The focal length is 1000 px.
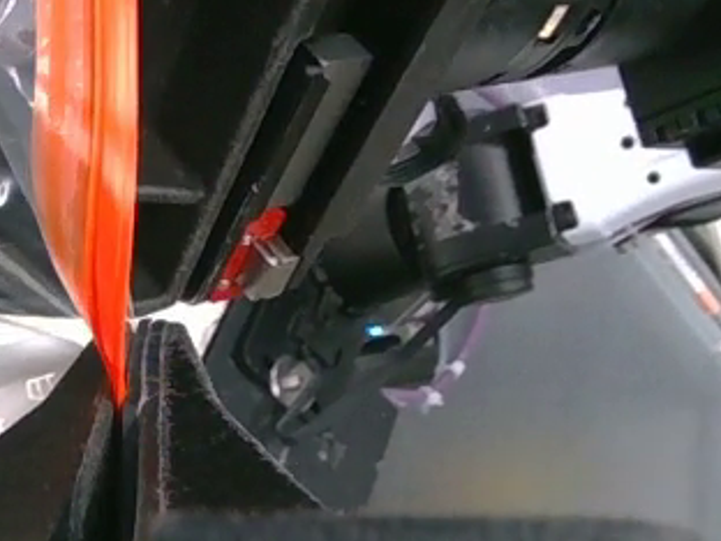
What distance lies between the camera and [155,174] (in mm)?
143

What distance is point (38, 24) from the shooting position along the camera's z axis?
0.366 ft

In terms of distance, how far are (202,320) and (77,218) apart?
0.376 m

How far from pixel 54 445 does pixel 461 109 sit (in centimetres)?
39.2

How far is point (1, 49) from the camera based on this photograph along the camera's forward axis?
11.2 centimetres

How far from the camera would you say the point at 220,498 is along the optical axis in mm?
83

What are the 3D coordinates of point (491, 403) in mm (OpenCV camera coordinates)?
(78, 82, 656)

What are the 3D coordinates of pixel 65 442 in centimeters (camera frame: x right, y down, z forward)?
(-2.8, 1.7, 9.4)

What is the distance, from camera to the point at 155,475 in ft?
0.287

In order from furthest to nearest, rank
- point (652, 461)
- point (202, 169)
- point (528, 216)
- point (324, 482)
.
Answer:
point (652, 461)
point (324, 482)
point (528, 216)
point (202, 169)

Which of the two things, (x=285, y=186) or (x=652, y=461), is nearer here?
(x=285, y=186)

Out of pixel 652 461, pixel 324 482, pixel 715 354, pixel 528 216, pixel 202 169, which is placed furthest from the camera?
pixel 715 354

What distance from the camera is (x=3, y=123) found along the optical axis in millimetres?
118

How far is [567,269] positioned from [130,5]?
692 mm

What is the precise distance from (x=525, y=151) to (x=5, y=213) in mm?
355

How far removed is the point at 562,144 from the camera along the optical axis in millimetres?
459

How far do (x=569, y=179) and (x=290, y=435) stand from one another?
0.599 ft

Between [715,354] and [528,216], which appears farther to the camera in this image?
[715,354]

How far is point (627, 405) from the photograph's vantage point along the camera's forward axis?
2.610 feet

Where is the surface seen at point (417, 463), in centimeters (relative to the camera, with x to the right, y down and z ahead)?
(2.9, 10.8, 58.6)

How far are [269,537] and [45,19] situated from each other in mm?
92

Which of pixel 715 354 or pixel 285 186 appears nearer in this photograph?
pixel 285 186

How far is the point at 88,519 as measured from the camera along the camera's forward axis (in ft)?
0.251
